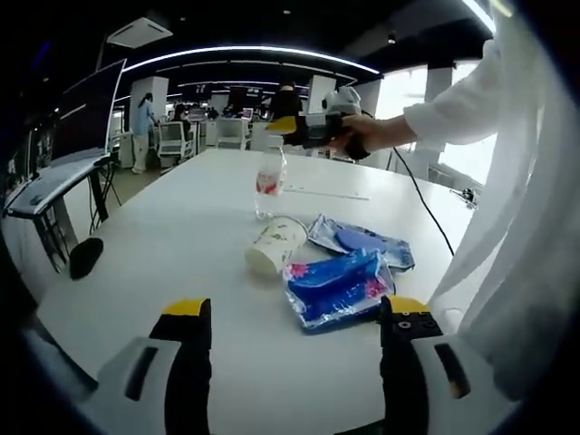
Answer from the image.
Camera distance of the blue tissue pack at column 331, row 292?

23.6 cm

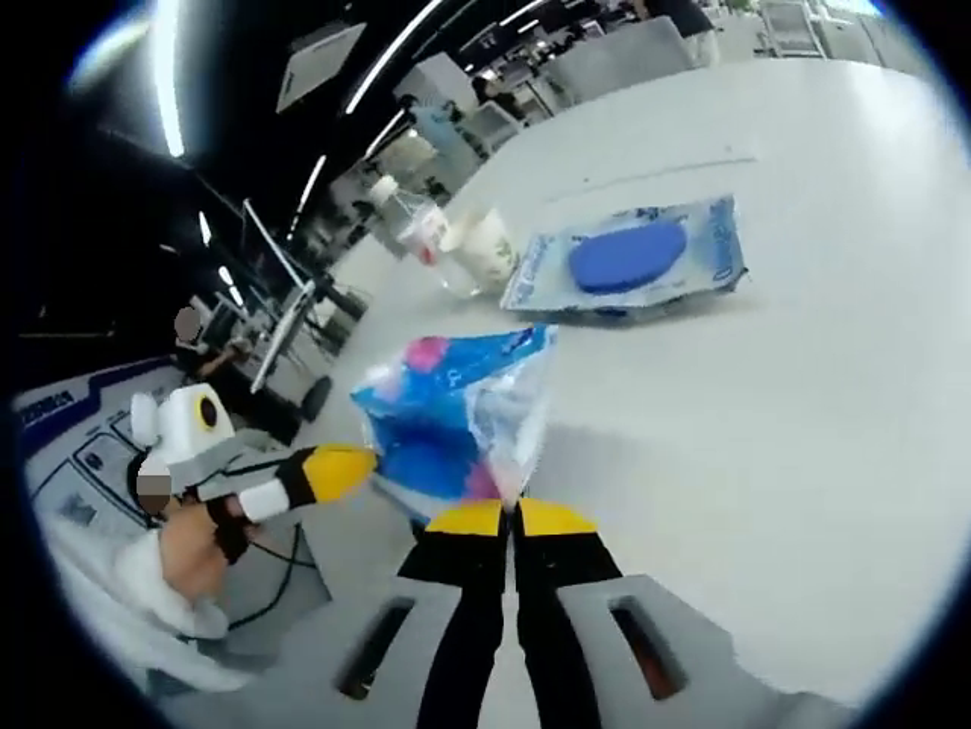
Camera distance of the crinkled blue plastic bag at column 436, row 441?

15.3 cm

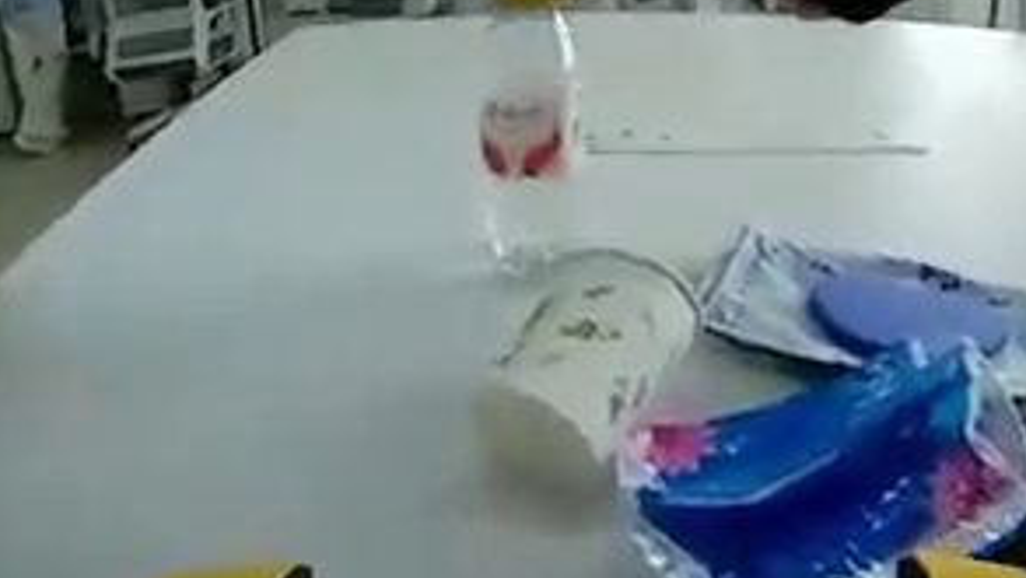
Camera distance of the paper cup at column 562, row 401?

24.9 cm

